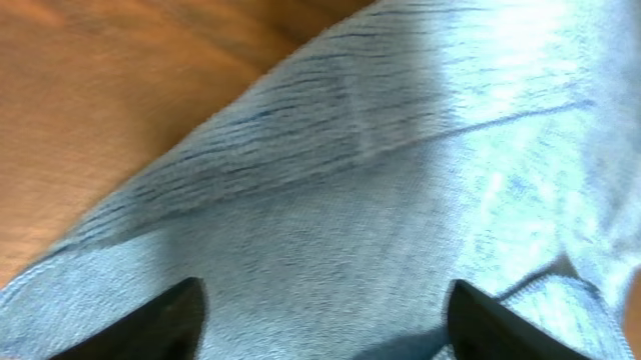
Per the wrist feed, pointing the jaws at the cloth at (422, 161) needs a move up.
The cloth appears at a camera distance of 15.8 cm.
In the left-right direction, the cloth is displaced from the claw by 4.9 cm to the right.
